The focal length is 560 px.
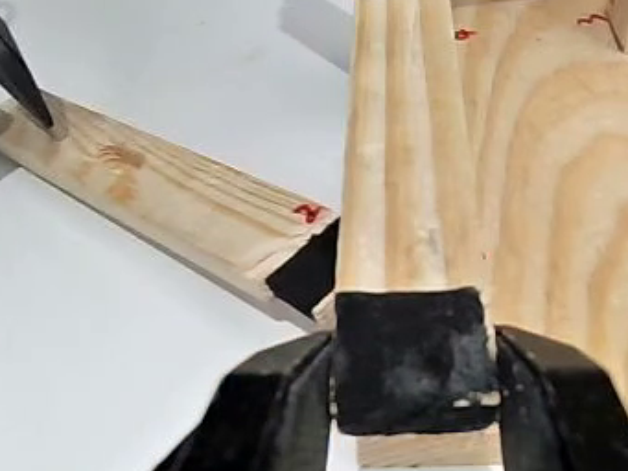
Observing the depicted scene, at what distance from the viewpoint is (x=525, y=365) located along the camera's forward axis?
7.6 cm

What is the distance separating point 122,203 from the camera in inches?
9.45

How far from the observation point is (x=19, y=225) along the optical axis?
28.9 cm

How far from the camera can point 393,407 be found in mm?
91

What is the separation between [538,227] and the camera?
17.6 centimetres

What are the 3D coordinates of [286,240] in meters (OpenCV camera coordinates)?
(-0.009, 0.002, 0.202)

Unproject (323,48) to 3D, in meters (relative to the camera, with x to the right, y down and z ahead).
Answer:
(0.007, -0.103, 0.333)

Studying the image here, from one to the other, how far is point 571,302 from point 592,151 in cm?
6.8

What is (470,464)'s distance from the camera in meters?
0.155

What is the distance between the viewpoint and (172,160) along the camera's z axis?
250mm

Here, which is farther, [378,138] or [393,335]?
[378,138]

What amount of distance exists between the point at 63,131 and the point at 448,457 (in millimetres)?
225

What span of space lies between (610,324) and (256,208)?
0.131m

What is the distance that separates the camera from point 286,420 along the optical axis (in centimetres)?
6.9

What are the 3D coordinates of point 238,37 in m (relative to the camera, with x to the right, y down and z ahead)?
(-0.042, -0.115, 0.361)

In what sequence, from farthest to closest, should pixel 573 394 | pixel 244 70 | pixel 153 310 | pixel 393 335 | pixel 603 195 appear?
pixel 244 70, pixel 153 310, pixel 603 195, pixel 393 335, pixel 573 394

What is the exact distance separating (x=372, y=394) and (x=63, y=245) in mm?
215

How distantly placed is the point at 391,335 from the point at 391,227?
0.037 meters

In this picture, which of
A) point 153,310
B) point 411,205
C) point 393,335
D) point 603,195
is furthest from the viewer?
point 153,310

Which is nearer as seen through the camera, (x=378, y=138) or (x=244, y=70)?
(x=378, y=138)

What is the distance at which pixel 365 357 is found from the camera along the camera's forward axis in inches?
3.84

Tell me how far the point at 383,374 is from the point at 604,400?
4.0cm

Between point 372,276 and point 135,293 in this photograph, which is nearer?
point 372,276
